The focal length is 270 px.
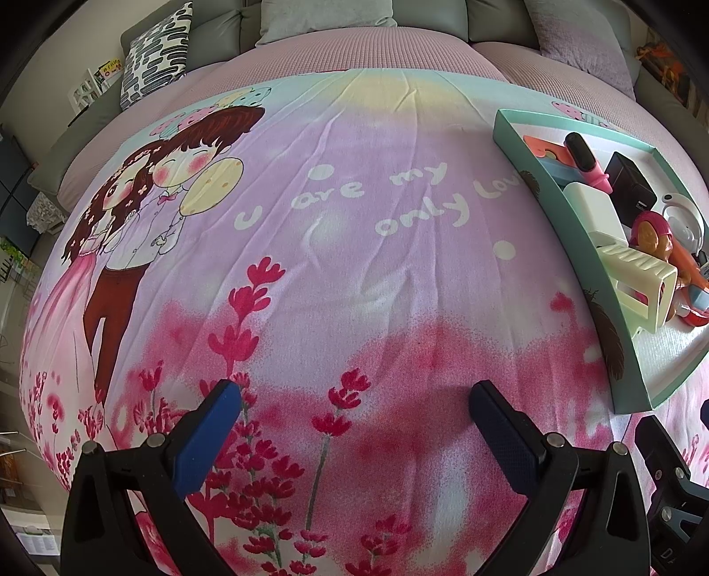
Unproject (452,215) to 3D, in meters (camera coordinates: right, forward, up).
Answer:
(0.060, 0.151, 0.055)

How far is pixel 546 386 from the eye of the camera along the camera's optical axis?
103mm

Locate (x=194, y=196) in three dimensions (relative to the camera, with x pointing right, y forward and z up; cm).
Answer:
(-13.7, 19.2, 9.4)

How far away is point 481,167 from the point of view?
16.4cm

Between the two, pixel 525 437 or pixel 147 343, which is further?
pixel 147 343

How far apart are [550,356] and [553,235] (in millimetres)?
81

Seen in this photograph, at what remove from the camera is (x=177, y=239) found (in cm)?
17.2

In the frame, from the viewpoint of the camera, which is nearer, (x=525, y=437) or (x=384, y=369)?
(x=525, y=437)

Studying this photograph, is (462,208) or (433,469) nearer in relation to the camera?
(433,469)

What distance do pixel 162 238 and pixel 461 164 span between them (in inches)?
9.38

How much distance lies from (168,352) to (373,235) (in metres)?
0.141

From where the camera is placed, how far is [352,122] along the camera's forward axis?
0.200 metres

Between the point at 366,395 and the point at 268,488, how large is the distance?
0.212ft

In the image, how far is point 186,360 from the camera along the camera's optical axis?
131 mm

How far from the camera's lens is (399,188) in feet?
0.540

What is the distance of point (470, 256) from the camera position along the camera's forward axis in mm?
138

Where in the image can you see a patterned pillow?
(155, 53)

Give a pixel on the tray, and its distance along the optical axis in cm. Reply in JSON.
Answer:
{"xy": [572, 247], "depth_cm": 12.1}

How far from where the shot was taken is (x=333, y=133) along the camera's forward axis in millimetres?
195
